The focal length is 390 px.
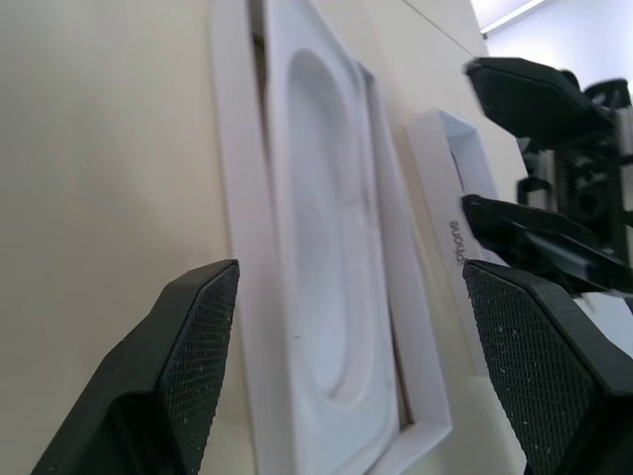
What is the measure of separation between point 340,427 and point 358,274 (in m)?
0.065

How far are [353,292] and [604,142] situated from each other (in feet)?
0.405

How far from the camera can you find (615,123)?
0.159 m

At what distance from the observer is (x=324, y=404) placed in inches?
4.93

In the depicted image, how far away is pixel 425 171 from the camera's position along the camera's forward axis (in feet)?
0.938

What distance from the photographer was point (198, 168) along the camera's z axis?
0.127 metres

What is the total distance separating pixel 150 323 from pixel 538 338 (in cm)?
6.9

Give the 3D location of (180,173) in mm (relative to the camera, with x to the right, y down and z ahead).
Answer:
(-42, -21, 122)

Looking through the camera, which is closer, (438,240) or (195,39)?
(195,39)

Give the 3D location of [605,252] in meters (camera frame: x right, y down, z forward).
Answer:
(0.105, 0.005, 0.140)

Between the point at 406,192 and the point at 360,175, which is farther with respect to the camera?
the point at 406,192

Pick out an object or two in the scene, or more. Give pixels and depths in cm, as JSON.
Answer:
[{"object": "lid", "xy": [447, 187], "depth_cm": 28.4}]

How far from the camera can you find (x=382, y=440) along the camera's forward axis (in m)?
0.162

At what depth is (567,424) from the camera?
0.062 meters

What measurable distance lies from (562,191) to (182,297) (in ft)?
0.572

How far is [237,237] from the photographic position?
0.129 meters

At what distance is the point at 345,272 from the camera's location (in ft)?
0.569

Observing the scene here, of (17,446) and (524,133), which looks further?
(524,133)
